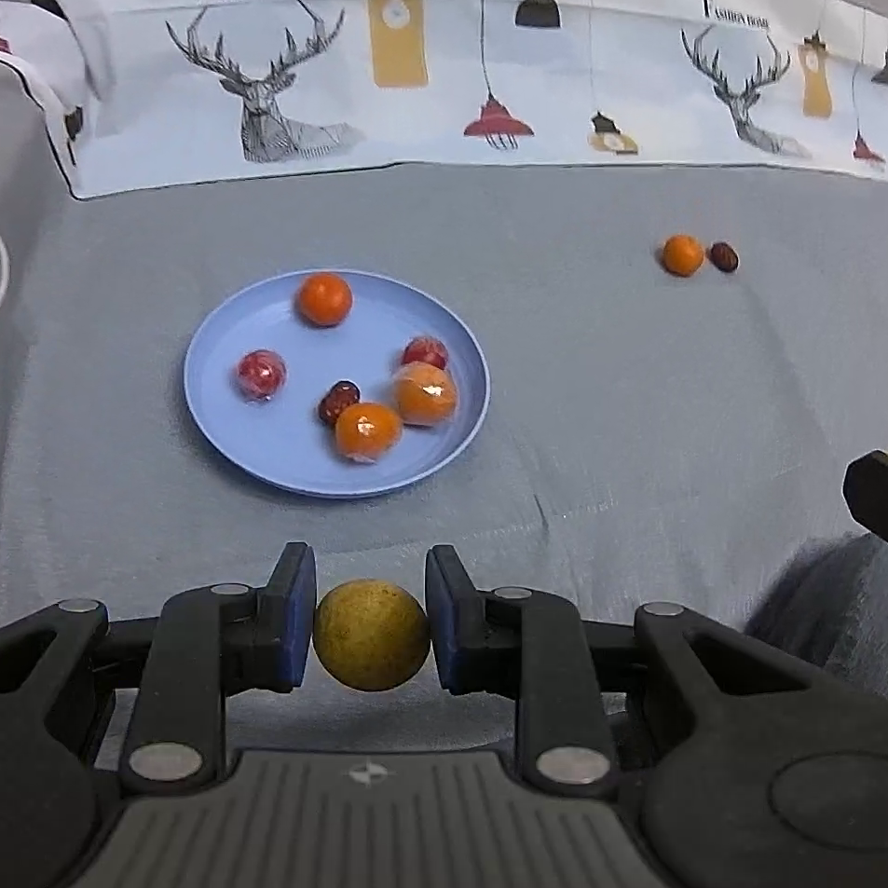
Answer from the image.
Moving the light blue plate near column 278, row 441 the least distance sideways to touch a side border, which border, left or right, would it touch? Answer: Left
Using a heat-style depth colormap where near is light and far is dark, would the orange near column 371, row 429 or the yellow-green round fruit near column 371, row 635 be the darker patch? Answer the yellow-green round fruit near column 371, row 635 or the orange near column 371, row 429. Answer: The orange
Rotate this image 180 degrees: would the orange near column 371, row 429 then appear higher than the yellow-green round fruit near column 371, row 635? Answer: No
